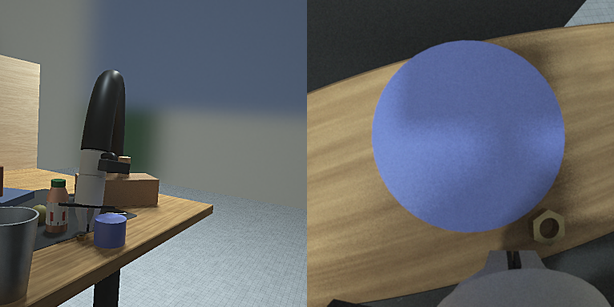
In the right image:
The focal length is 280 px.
Operator: Homework: in the wrist camera image, how far above or below the gripper axis is the nut (cm)? Just the number. Positive means down.
Robot: -1.6
Operator: Distance from the jaw tips to the nut along the approach axis (cm)? Just the number.
Robot: 1.1
Operator: How far do the fingertips need to slide left or right to match up with the nut (cm)? Just the number. Count right as positive.
Robot: +2.2
